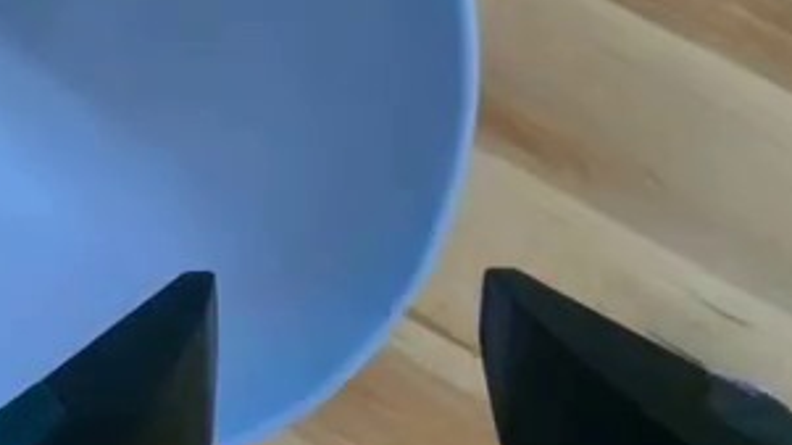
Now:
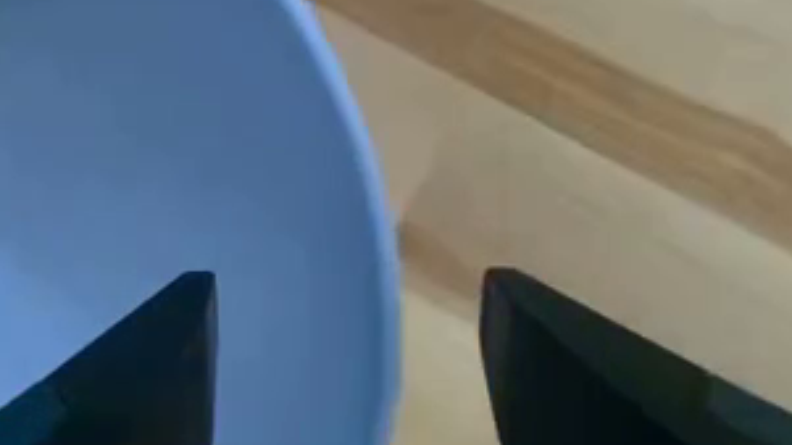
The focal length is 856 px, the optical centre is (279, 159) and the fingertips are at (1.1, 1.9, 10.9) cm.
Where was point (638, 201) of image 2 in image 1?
[656, 49]
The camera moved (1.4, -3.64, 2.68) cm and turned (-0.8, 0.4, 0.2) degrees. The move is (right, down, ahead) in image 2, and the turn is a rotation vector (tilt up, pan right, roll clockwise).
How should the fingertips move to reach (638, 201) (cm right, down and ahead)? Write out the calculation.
Same point in image 1: (656, 49)
Lens distortion: small
With the camera's turn undone = (656, 49) rotated by (0.8, -0.4, -0.2) degrees = (649, 36)
Disparity in y = 36 - 201 = -165 px
Pixels from centre = 36 - 159 = -123 px
Depth = (focal length * move down - pixels from centre * move ahead) / disparity = (856 * (-3.64) - (-123) * 2.68) / (-165) = (-3115.84 - (-329.64)) / (-165) = -2786.2 / (-165) = 16.9 cm
Right of the camera = (x - centre x) * depth / focal length = (638 - 279) * 16.9 / 856 = 7.1 cm
Down from the camera = (y - centre y) * depth / focal length = (201 - 159) * 16.9 / 856 = 0.8 cm
Offset = (right, down, depth) - fingertips = (7.1, 0.8, 16.9) - (1.1, 1.9, 10.9) = (6.0, -1.1, 6.0) cm
Between the fingers? no
